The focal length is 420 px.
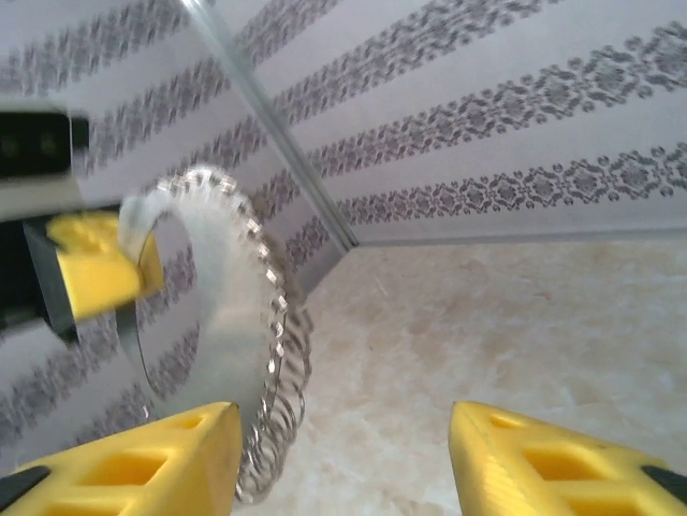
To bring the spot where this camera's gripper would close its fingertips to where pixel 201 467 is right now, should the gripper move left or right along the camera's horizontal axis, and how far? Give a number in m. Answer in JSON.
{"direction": "left", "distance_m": 0.025}

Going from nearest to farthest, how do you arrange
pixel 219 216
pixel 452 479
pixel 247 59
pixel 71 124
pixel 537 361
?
pixel 219 216, pixel 71 124, pixel 452 479, pixel 537 361, pixel 247 59

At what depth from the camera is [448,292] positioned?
0.67 metres

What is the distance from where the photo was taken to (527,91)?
0.56 metres

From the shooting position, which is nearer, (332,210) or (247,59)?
(247,59)

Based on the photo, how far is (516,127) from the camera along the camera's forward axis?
59.8cm

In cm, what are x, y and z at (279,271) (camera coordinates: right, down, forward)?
(-2.3, 0.3, 15.0)

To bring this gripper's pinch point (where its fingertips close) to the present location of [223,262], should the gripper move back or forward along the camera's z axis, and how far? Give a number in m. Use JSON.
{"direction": "forward", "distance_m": 0.073}

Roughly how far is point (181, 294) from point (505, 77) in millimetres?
673

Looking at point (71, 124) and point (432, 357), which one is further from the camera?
point (432, 357)

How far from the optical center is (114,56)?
2.450 feet

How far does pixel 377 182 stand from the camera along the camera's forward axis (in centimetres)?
86.7

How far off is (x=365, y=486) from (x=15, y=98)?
2.523ft

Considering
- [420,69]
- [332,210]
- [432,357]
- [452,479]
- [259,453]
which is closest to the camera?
[259,453]

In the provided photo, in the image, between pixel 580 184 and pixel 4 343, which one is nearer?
pixel 580 184

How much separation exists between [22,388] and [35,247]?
24.33 inches

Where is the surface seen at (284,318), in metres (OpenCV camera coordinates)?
(-0.021, 0.020, 0.154)

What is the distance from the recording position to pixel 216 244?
16.6 cm

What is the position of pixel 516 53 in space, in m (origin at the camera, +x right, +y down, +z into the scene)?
(0.221, -0.267, 0.534)

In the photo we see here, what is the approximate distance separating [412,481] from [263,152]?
727 mm

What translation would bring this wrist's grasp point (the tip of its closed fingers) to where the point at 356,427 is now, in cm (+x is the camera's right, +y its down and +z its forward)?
(1.6, 17.7, 45.2)

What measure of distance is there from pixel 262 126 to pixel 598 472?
949 millimetres

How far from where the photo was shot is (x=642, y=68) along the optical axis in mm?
461

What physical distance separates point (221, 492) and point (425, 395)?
478mm

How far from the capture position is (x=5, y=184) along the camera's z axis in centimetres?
22.5

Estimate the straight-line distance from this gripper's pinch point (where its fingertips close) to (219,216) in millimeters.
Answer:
98

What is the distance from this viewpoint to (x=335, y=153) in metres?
0.89
